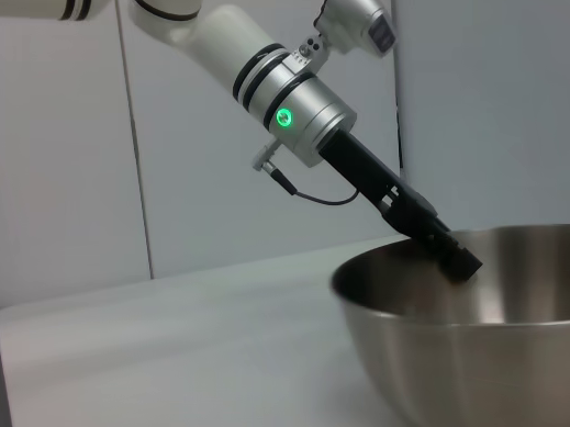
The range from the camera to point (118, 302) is 79 cm.
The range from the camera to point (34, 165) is 84 cm.
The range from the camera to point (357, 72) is 102 cm.
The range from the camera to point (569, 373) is 31 cm.
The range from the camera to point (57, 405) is 49 cm.
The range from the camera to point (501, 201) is 86 cm.
